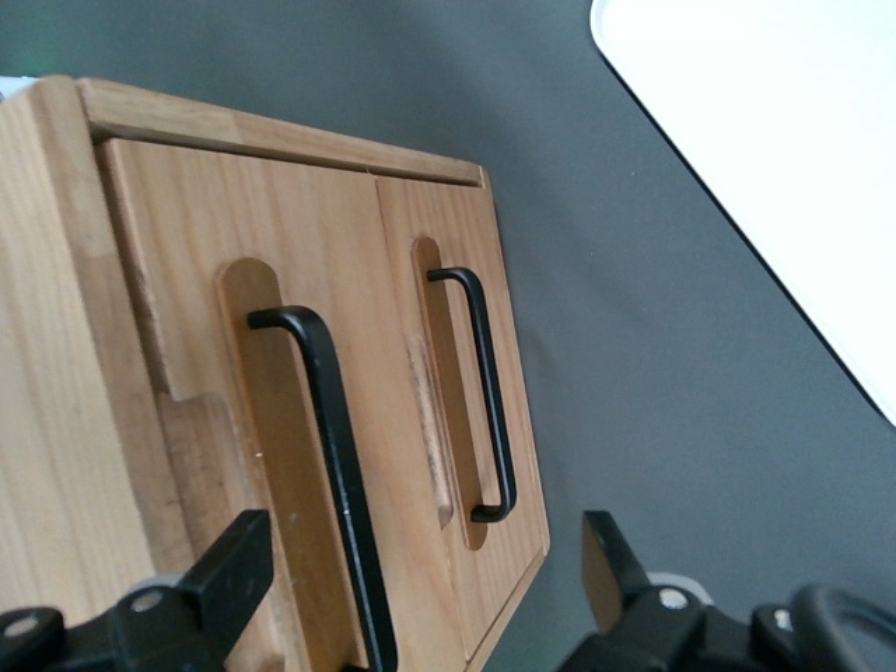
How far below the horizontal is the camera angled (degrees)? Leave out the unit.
59
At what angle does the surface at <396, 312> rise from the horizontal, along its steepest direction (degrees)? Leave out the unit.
87
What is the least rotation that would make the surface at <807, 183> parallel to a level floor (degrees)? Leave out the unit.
5
